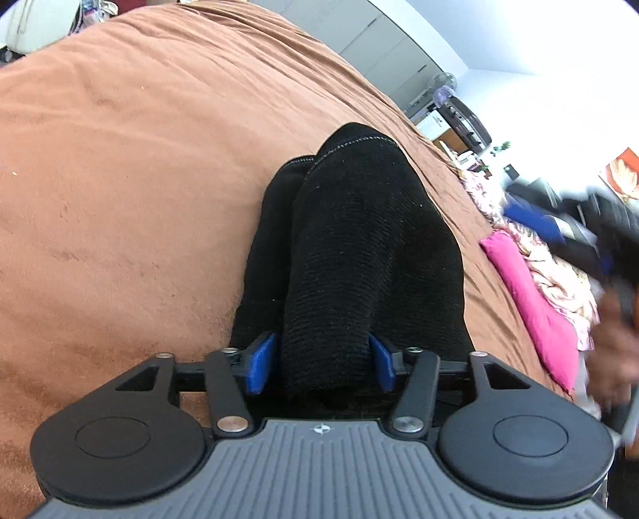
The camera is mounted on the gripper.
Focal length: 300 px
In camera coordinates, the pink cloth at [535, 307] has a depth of 0.808 metres.
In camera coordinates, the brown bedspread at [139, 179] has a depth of 0.176 metres.
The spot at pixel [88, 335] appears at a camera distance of 0.110 metres.
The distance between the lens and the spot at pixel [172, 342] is 0.140 metres.
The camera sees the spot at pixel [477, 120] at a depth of 1.871 metres.
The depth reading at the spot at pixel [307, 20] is 2.212 metres.
